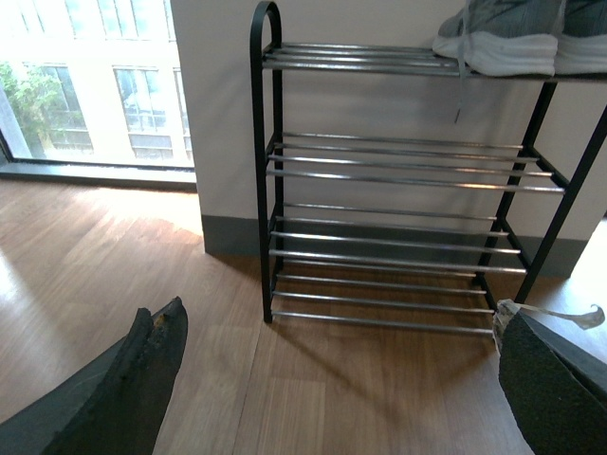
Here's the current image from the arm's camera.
How far from the camera would you say the point at <172, 253> is (m)? Answer in JSON.
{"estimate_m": 0.959}
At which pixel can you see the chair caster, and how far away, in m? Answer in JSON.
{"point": null, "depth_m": null}
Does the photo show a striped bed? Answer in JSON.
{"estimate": false}
